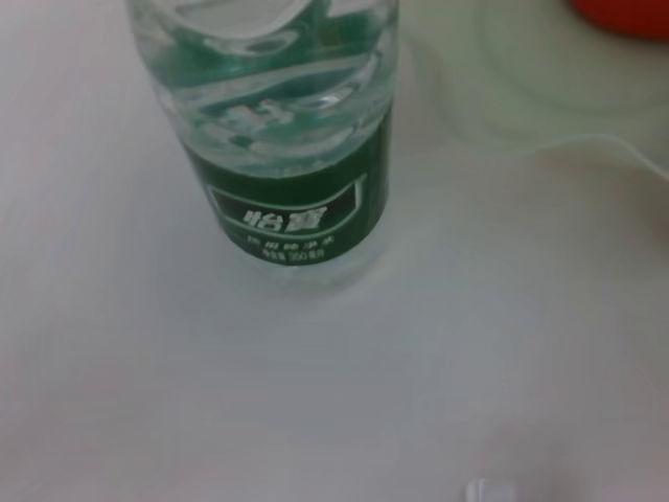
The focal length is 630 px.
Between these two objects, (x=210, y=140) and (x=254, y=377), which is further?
(x=254, y=377)

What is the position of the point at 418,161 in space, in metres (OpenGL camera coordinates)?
(0.030, 0.035, -0.245)

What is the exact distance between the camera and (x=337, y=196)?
6.59 inches

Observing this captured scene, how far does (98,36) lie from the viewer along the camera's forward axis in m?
0.277

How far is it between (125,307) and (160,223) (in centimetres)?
3.4

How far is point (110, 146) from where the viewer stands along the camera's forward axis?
9.96 inches

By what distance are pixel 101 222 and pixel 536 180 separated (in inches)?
6.47

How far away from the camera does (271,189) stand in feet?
0.518

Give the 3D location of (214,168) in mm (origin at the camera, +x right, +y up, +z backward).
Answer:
(-31, 21, -157)

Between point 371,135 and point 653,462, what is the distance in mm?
136

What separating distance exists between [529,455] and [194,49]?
6.10 inches

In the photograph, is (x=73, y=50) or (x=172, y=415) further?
(x=73, y=50)

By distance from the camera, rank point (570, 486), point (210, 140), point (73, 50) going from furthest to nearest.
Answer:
point (73, 50) → point (570, 486) → point (210, 140)

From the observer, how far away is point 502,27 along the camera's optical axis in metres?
0.269

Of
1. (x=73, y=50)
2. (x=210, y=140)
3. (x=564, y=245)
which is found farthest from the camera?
(x=73, y=50)

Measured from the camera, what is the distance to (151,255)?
233 millimetres

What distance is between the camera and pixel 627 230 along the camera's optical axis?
0.230 metres

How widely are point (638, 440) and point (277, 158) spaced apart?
0.145 meters

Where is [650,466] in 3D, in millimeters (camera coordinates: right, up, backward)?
(95, -66, -198)

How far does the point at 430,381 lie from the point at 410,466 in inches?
1.10

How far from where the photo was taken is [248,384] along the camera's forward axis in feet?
0.698

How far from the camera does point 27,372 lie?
0.713 feet
